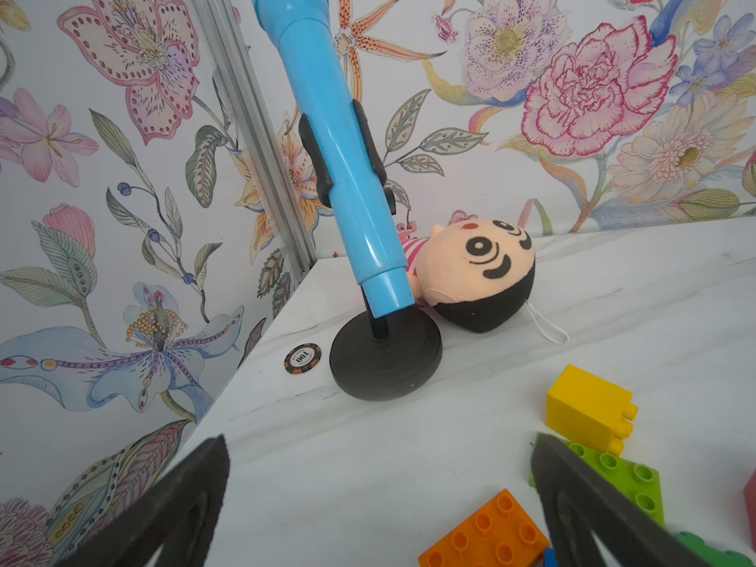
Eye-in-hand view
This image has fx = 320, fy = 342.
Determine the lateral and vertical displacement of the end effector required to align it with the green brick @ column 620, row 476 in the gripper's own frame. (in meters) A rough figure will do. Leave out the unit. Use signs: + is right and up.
[0.14, -0.09]
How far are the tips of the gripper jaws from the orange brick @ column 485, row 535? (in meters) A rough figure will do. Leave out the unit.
0.12
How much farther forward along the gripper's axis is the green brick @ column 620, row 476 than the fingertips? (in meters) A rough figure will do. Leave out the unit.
0.05
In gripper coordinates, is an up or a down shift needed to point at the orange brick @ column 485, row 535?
down
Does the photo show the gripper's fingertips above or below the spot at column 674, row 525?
above
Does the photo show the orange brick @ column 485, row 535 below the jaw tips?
yes
